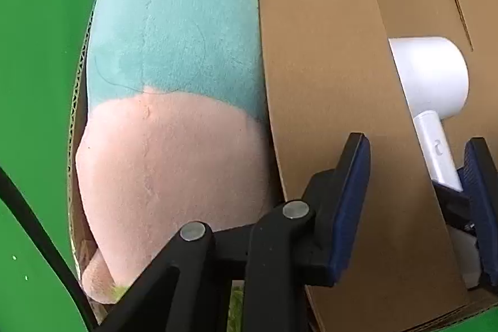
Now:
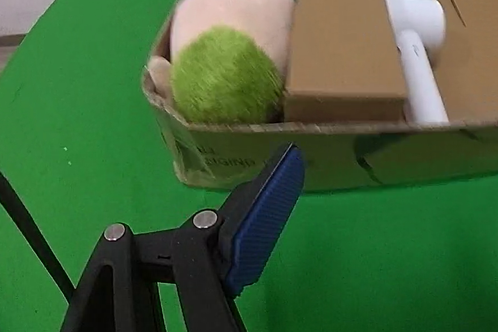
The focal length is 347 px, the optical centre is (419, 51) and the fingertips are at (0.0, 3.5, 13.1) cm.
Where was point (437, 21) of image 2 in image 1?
[455, 83]
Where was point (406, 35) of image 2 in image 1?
[424, 123]
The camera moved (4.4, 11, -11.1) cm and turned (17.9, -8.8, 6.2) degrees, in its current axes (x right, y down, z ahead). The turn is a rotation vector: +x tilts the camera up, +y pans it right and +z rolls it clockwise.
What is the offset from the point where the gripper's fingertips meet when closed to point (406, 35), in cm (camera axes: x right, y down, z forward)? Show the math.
Match in image 1: (424, 123)
Lens distortion: small
Corrected for the turn = (424, 123) rotated by (-17.9, 8.8, -6.2) degrees = (498, 246)
Shift in y = 246 − 35 = 211 px
Pixels from centre = 246 − 51 = 195 px
Depth = (focal length × move down − pixels from centre × move ahead) ÷ shift = (347 × 11 − 195 × (-11.1)) ÷ 211 = (3817 − (-2164.5)) ÷ 211 = 5981.5 ÷ 211 = 28.3 cm
Right of the camera = (x − centre x) × depth ÷ focal length = (406 − 419) × 28.3 ÷ 347 = -1.1 cm
Down from the camera = (y − centre y) × depth ÷ focal length = (35 − 51) × 28.3 ÷ 347 = -1.3 cm
Offset = (right, down, depth) − fingertips = (-1.1, -1.3, 28.3) − (0.0, 3.5, 13.1) = (-1.1, -4.8, 15.2) cm
Between the fingers? no
